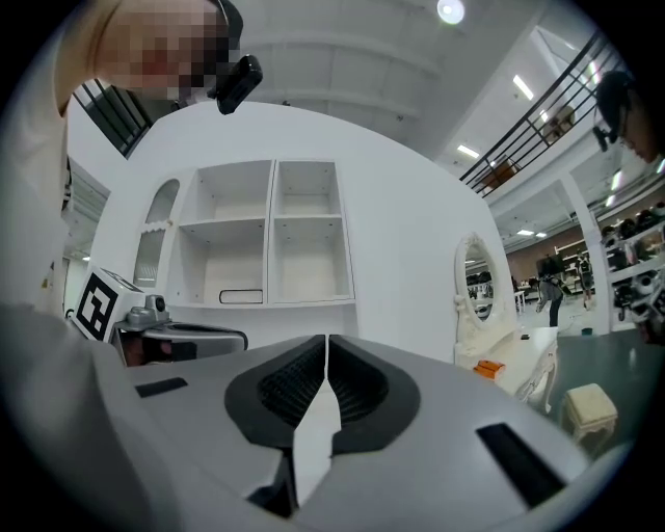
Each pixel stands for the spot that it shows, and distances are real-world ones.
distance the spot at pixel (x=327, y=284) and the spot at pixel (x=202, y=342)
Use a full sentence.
A string stretched from the spot at pixel (x=327, y=284) to the spot at pixel (x=202, y=342) would measure 64.2 centimeters.
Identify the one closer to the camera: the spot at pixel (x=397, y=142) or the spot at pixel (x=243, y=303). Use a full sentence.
In the comparison between the spot at pixel (x=397, y=142) and the spot at pixel (x=243, y=303), the closer to the camera is the spot at pixel (x=243, y=303).
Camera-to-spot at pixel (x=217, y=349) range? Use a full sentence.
From where the picture was taken, the spot at pixel (x=217, y=349) is about 12.8 centimeters away.
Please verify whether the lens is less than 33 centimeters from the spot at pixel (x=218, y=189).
no
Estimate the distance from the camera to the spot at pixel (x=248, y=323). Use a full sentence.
The distance from the camera to the spot at pixel (x=248, y=323) comes out to 66.9 centimeters.
